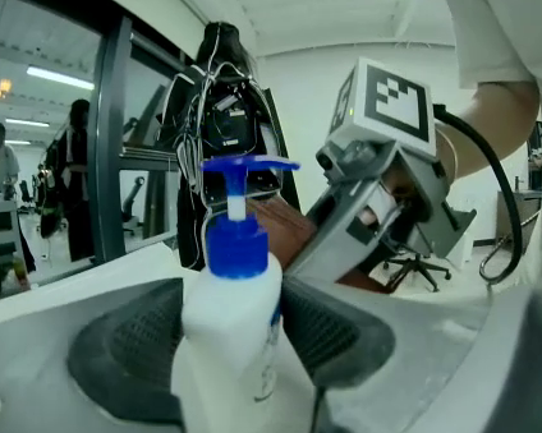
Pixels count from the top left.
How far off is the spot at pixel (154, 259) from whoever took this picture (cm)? It's about 25.5 centimeters away.
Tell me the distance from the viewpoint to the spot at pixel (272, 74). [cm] Around 220.2 centimeters.
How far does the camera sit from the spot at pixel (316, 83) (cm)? The spot at pixel (316, 83) sits about 214.3 centimeters away.
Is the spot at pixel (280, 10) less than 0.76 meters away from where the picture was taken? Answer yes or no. no
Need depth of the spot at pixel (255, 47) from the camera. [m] Depth: 1.973 meters.
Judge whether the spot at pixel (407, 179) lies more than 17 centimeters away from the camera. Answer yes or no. no
